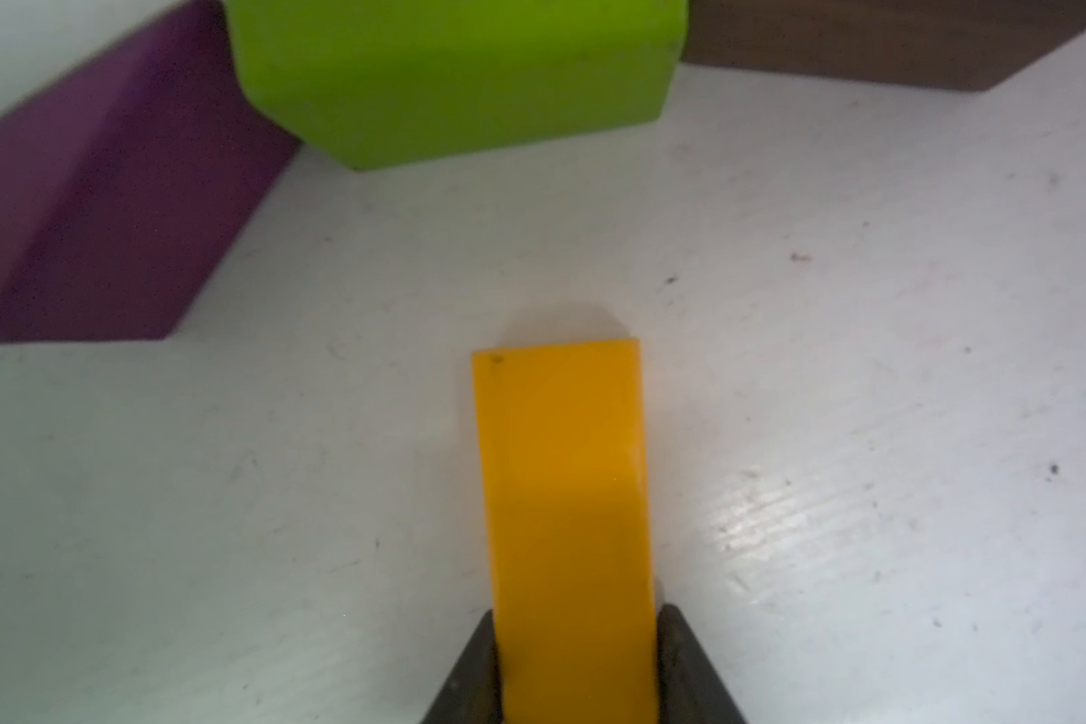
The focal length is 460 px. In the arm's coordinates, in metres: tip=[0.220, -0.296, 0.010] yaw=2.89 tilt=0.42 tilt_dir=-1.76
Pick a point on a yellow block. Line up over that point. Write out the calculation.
Yellow block: pixel (569, 509)
Spot straight below the gripper: (584, 631)
Gap right in the picture ≈ -0.002 m
Gap up in the picture ≈ 0.028 m
Picture right, in the arm's axes = (cos(yaw), sin(yaw)) = (cos(2.89), sin(2.89)) = (-0.969, 0.249)
Picture up, in the arm's axes = (-sin(yaw), cos(yaw)) = (-0.249, -0.969)
Move = gap right × picture right + gap up × picture up = -0.002 × (-0.969, 0.249) + 0.028 × (-0.249, -0.969) = (-0.005, -0.028) m
New position = tip + move = (0.220, -0.296) + (-0.005, -0.028) = (0.215, -0.324) m
Distance to move = √((-0.005)² + (-0.028)²) = 0.028 m
Already lined up (within 0.02 m)? 0.028 ≥ 0.02, so no
